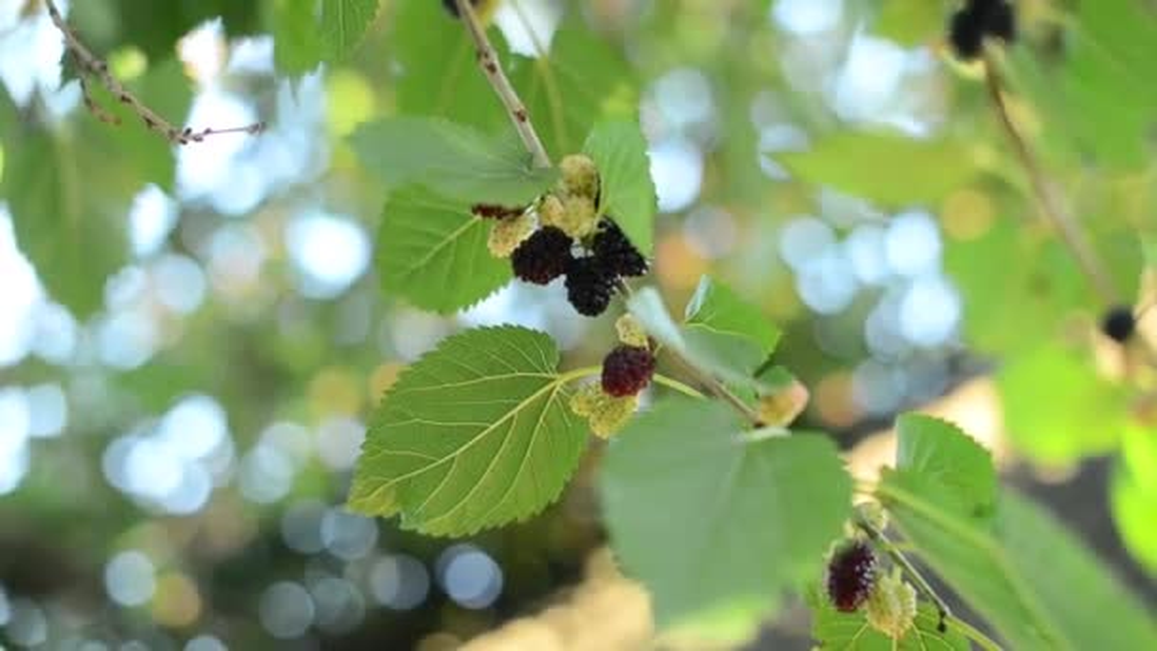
[request] Can I get the width of the black mulberry near x=851, y=575 in centimeters? A rough figure will do.
[reply] 1 cm.
[request] How much length does the cluster of berries near x=568, y=240 have?
(A) 4 cm
(B) 3 cm
[reply] A
[request] Between the cluster of berries near x=568, y=240 and the green leaf near x=718, y=507, what's closest to the camera?
(A) the green leaf
(B) the cluster of berries
[reply] A
[request] The green leaf near x=718, y=507 width?
(A) 5 cm
(B) 8 cm
[reply] A
